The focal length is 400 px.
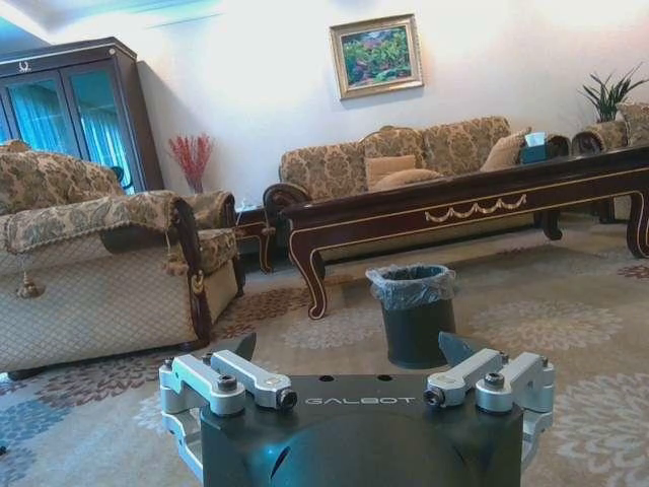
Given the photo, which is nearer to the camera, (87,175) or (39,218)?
(39,218)

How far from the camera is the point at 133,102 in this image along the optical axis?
3472mm

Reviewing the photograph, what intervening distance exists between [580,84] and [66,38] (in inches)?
190.36

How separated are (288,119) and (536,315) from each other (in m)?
2.990

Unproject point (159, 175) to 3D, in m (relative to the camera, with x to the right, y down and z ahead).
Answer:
(-1.577, -0.701, 3.762)

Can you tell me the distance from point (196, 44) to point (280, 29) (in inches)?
31.07

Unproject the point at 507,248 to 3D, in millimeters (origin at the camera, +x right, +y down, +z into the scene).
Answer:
(1146, -7, 2527)

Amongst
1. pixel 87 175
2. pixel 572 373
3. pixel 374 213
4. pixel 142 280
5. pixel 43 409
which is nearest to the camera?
pixel 572 373

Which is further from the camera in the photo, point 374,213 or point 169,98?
point 169,98

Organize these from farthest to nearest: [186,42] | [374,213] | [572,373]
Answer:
[186,42], [374,213], [572,373]

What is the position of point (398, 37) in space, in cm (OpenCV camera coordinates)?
(66.0, -196.7, 368.2)

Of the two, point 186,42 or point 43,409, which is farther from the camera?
point 186,42

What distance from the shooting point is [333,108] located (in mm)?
3771

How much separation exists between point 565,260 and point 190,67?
136.48 inches

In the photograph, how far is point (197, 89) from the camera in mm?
3720

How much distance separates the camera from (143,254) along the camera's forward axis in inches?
61.25

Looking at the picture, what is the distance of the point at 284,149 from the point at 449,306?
2950mm

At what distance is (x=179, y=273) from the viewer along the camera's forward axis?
1.444 metres

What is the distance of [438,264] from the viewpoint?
244.7cm

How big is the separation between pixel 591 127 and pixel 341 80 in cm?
210.7

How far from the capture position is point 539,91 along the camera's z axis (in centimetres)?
378.8

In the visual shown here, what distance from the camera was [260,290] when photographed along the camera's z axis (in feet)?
8.499

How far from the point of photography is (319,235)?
176.4 cm
